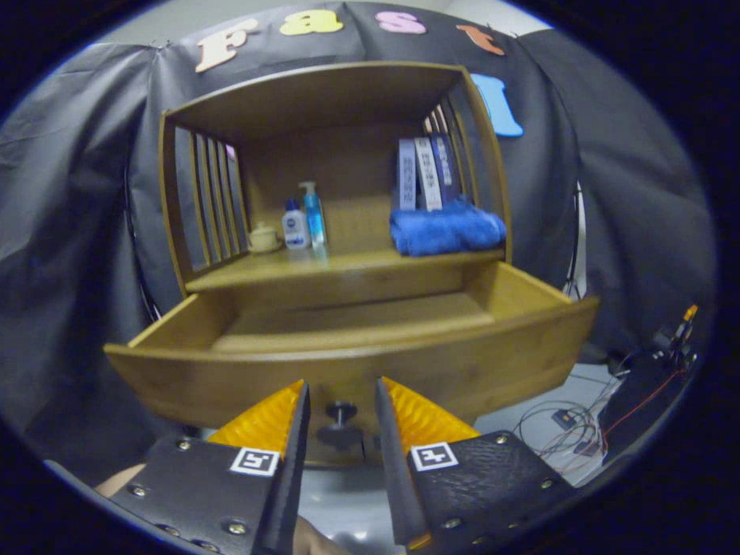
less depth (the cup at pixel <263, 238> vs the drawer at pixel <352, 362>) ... the drawer
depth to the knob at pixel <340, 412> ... 0.159 meters
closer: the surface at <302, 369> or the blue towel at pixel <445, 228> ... the surface at <302, 369>
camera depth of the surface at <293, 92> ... 0.364 meters
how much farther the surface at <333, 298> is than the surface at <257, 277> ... 0.134 meters
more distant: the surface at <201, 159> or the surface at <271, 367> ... the surface at <201, 159>
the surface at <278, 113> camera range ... 0.456 meters
